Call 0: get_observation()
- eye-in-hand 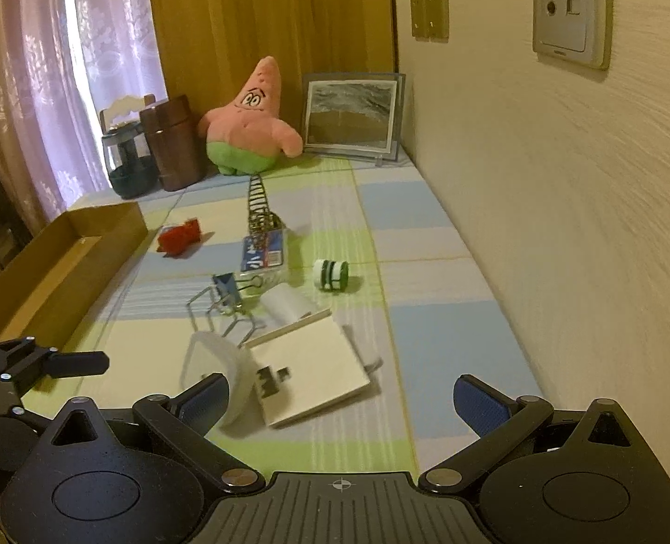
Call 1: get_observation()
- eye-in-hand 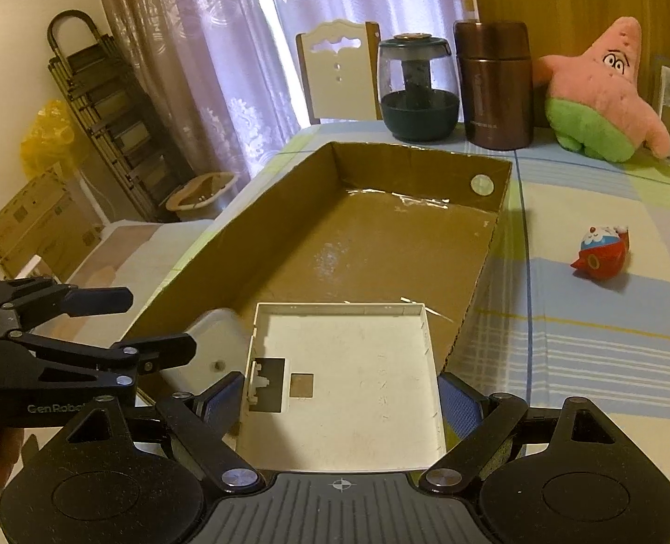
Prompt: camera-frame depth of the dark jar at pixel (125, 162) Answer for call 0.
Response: 25.6 inches

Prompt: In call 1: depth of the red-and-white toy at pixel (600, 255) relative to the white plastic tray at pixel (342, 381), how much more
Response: 3.3 inches

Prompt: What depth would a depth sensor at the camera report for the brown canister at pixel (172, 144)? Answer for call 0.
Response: 24.5 inches

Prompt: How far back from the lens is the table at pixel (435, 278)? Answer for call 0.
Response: 14.8 inches

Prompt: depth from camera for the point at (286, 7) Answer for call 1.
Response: 45.3 inches

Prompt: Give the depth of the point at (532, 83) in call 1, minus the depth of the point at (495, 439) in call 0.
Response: 12.8 inches

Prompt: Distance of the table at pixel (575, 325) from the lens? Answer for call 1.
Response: 8.8 inches

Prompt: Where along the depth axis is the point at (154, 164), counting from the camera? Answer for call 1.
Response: 74.0 inches

